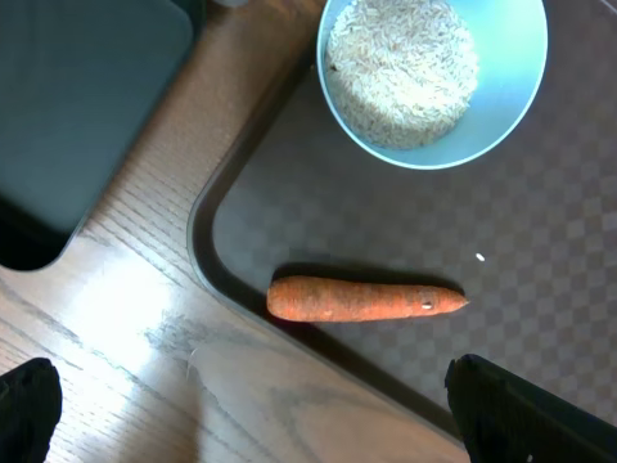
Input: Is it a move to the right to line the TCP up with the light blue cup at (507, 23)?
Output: Yep.
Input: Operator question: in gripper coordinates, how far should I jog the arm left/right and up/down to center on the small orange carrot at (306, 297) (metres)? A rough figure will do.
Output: Right by 0.03 metres and down by 0.07 metres.
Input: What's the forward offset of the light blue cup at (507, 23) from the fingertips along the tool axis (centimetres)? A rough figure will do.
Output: 18 centimetres.
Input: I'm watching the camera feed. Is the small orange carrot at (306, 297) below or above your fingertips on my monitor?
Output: Above.
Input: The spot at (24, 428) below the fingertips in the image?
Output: Yep.
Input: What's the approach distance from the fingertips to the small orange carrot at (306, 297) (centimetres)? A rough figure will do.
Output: 14 centimetres.
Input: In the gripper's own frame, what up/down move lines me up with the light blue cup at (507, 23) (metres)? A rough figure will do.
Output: Up by 0.07 metres.
